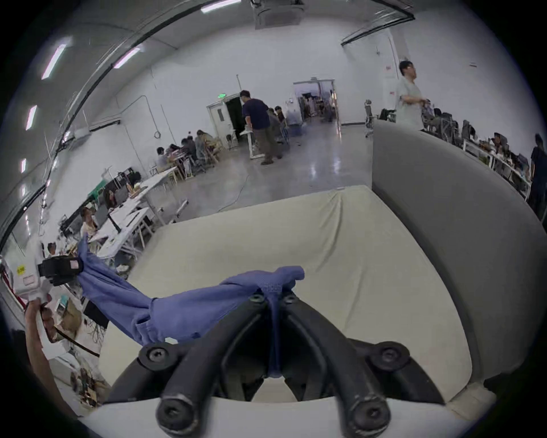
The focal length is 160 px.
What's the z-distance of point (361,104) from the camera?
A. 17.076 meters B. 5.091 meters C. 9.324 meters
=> B
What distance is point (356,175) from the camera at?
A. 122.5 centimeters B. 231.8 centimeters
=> B
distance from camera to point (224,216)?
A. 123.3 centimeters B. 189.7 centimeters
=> A
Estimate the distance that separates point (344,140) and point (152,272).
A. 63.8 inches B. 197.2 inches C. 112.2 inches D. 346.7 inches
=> B
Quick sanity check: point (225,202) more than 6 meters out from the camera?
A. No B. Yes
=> A
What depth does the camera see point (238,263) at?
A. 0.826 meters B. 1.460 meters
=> A
